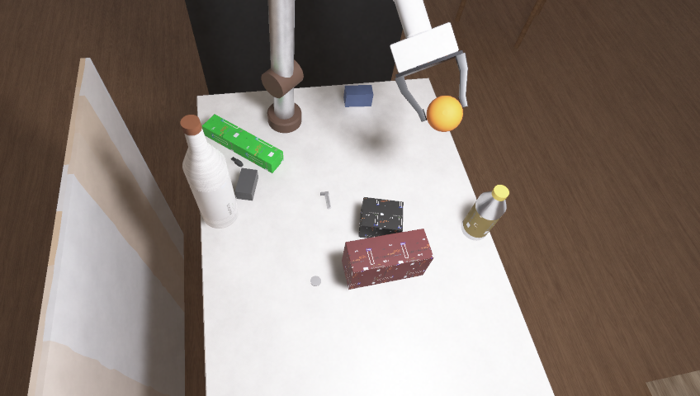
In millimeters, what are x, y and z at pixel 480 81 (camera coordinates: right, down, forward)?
(700, -629, 2349)

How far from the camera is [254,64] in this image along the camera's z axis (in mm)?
1426

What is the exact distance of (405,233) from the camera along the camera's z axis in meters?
0.860

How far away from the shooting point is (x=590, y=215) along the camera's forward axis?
1.963 meters

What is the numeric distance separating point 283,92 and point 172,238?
0.843 meters

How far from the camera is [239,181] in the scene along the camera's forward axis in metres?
0.963

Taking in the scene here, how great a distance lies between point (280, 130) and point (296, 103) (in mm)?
109

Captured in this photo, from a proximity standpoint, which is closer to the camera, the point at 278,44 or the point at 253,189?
the point at 278,44

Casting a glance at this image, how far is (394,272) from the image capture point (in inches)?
33.90

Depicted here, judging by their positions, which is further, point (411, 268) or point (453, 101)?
point (411, 268)

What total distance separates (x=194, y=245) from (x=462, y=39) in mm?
1857

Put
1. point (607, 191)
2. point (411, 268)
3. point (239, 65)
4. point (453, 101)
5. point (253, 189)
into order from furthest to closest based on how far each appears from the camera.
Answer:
1. point (607, 191)
2. point (239, 65)
3. point (253, 189)
4. point (411, 268)
5. point (453, 101)

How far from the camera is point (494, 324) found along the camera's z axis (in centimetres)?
87.9

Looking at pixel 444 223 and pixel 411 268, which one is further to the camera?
pixel 444 223

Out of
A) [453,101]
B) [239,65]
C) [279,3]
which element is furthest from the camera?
[239,65]

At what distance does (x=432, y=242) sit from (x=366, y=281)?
18.6 centimetres

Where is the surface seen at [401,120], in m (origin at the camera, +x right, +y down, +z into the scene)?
(0.135, -0.204, 1.139)

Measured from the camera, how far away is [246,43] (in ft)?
4.425

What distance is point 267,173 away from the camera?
101.5 centimetres

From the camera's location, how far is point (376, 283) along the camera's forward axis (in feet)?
2.934

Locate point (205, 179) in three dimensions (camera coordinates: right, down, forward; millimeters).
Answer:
(-257, -33, 773)

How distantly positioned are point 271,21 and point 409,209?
49.1cm

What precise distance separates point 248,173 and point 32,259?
1.198 metres
